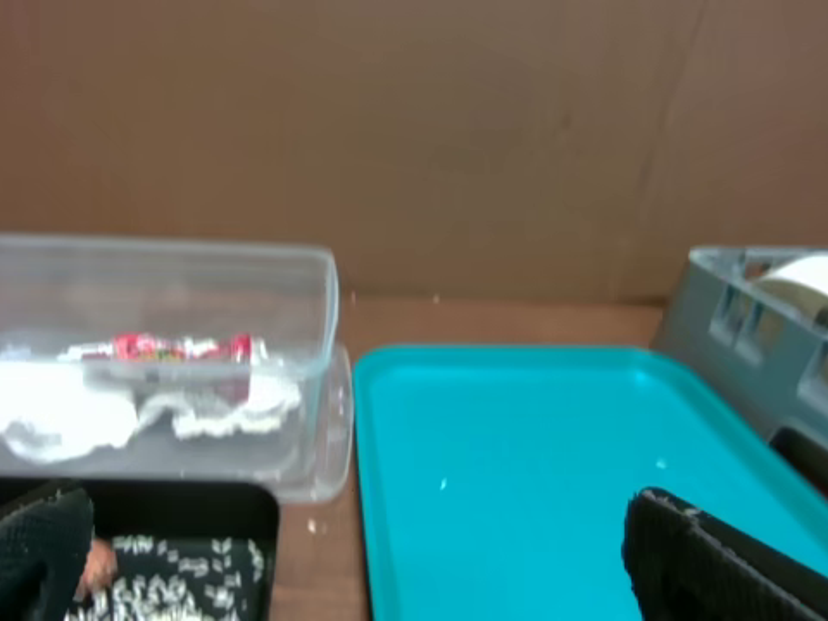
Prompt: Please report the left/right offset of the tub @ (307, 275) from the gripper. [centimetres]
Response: Best guess: 4.3 cm left.

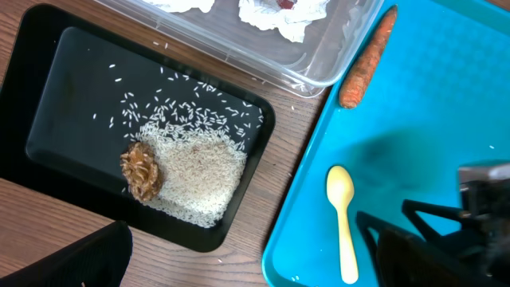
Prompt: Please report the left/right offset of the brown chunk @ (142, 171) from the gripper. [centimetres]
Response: Best guess: 12.8 cm left.

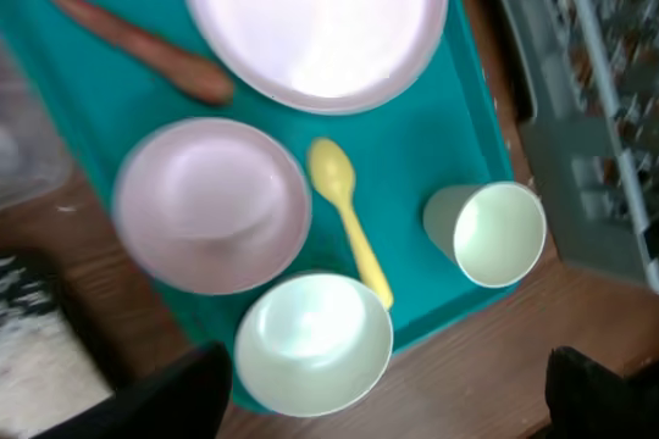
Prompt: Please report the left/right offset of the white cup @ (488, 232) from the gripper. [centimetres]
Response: Best guess: 7.8 cm right.

